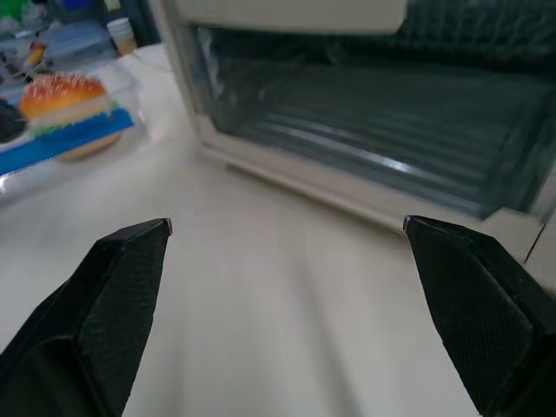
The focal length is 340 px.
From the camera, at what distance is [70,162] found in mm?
379

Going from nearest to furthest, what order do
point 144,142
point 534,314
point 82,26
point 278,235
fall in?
point 534,314
point 278,235
point 144,142
point 82,26

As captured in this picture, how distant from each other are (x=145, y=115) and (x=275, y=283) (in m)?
0.317

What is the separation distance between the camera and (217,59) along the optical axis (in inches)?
10.75

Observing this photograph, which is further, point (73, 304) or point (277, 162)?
point (277, 162)

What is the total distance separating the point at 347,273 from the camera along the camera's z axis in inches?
8.66

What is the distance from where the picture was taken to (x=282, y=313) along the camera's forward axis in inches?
8.11

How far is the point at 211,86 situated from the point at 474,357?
0.858ft

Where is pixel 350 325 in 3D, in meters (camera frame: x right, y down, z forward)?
(0.044, 0.066, 0.195)

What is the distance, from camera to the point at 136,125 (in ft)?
1.280

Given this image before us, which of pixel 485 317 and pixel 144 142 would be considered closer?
pixel 485 317

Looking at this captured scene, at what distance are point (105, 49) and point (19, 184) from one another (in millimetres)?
743

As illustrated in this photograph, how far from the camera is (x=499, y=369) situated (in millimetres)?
63

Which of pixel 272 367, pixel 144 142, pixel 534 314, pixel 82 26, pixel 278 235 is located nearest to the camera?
pixel 534 314

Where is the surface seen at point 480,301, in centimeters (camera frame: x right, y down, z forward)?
(4.1, 1.9, 6.8)

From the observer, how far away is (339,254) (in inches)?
9.10

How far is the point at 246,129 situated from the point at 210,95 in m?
0.040

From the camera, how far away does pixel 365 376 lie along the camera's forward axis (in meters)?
0.172

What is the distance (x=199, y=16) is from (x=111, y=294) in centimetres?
22.9

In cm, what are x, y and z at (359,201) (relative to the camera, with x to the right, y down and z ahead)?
(5.5, -0.4, 22.0)

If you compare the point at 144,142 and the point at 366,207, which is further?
the point at 144,142

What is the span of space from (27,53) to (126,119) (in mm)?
1102

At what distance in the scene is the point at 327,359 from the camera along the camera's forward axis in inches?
7.17
